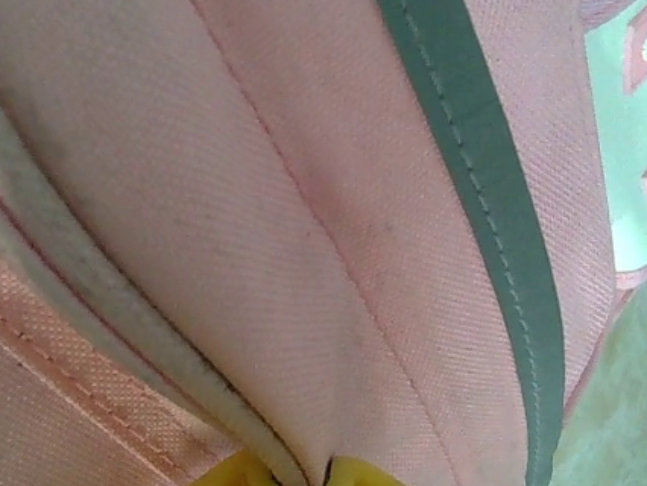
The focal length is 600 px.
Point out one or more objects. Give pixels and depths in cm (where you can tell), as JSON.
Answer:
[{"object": "pale mint panel", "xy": [635, 161], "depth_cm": 21.3}, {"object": "grey-green trim band", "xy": [476, 176]}]

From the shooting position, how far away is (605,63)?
18.4cm

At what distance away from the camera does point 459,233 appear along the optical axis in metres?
0.115

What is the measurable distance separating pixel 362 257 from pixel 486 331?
3.9 centimetres

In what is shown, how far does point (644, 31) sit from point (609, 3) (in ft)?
0.070

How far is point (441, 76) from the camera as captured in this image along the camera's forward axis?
0.339 ft

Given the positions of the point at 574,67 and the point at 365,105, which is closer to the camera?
the point at 365,105

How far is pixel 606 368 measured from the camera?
495 millimetres

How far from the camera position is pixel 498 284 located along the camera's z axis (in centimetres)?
12.4

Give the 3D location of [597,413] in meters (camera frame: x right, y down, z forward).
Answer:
(0.229, 0.143, 0.499)

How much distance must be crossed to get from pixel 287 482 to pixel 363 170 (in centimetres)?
5.0

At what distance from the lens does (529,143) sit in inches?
5.31

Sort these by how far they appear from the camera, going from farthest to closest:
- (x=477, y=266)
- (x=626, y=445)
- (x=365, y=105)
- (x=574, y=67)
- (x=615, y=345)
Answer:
(x=626, y=445)
(x=615, y=345)
(x=574, y=67)
(x=477, y=266)
(x=365, y=105)

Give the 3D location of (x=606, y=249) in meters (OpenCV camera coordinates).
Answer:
(0.076, 0.002, 0.164)

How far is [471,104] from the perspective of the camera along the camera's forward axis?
0.109 m

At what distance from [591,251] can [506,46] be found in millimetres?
64

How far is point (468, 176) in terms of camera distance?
0.113 metres

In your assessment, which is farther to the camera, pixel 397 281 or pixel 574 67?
pixel 574 67
